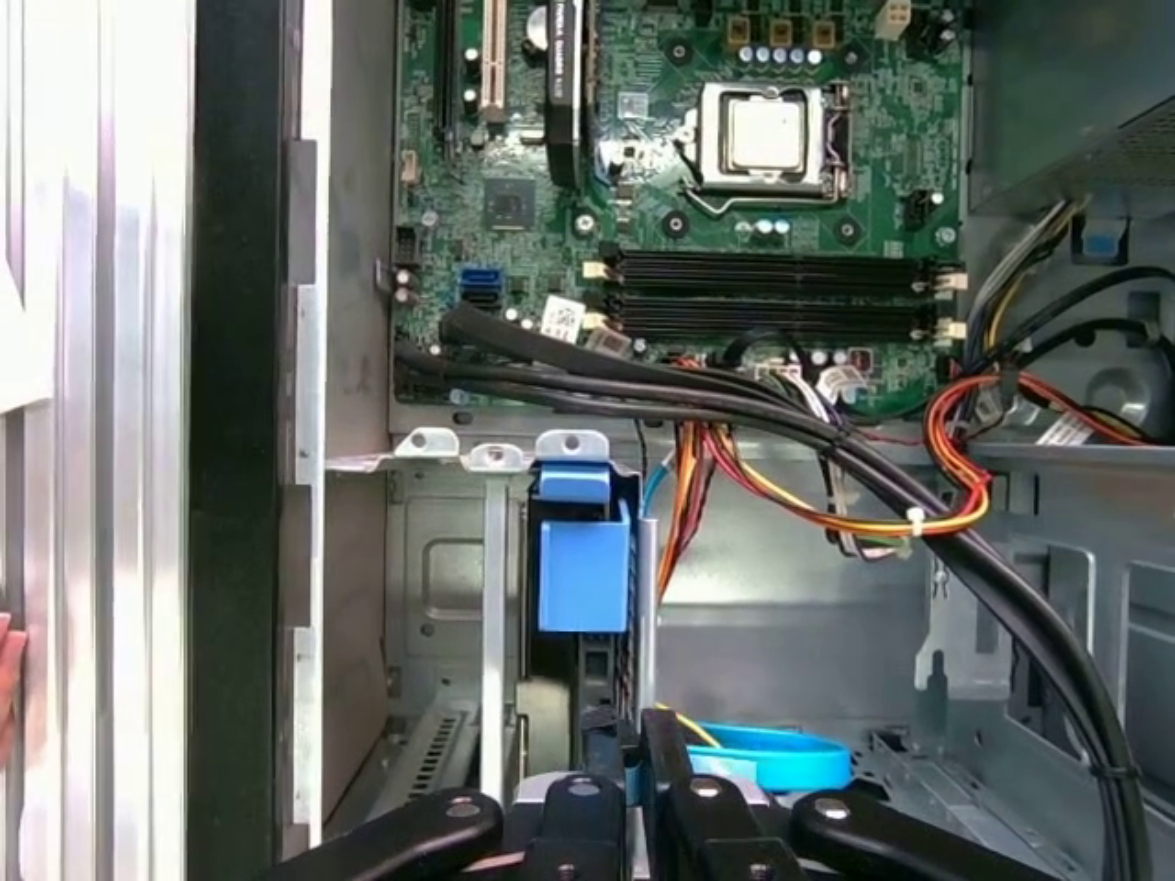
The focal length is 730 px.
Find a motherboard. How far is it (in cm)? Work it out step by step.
Location: (643, 178)
Opposite edges: (395, 201), (959, 206)
Span in pixels = sqrt((959 - 395)^2 + (206 - 201)^2) = 564 px
Physical span ≈ 24.7 cm
Distance = focal length * physical span / span in pixels = 730 * 24.7 / 564 = 32.0 cm
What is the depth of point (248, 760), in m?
0.15
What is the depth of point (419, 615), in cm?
32.7
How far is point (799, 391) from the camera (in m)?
0.28
